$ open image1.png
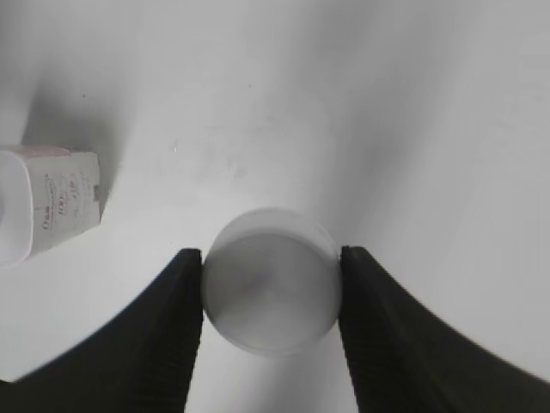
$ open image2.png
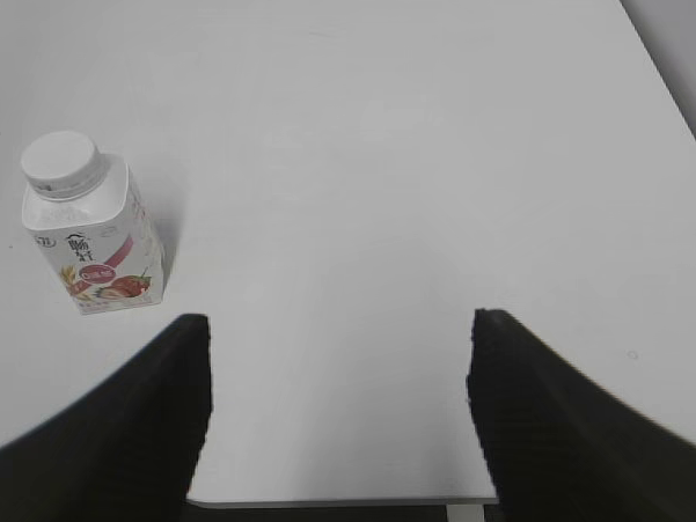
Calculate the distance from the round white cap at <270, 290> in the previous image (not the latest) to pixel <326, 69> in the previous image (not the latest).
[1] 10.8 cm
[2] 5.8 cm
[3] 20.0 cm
3
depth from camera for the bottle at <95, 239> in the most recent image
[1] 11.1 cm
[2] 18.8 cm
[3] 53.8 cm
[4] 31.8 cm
4
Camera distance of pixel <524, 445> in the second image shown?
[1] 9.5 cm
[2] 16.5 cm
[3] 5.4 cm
1
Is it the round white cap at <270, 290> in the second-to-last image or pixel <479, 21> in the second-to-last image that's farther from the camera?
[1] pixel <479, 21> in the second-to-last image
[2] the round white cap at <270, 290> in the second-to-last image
1
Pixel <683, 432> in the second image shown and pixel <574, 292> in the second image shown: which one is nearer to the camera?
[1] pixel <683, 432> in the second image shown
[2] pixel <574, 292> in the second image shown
1
